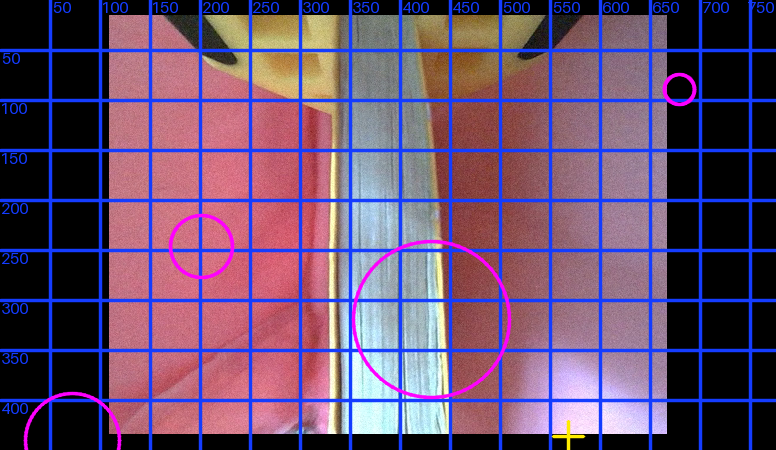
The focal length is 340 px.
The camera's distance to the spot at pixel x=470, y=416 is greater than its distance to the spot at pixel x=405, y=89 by 11cm.
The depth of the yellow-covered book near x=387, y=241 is 5cm.
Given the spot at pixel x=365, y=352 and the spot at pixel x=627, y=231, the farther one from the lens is the spot at pixel x=627, y=231.
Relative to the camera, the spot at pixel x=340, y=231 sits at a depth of 5cm.
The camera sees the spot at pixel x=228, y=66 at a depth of 6cm.
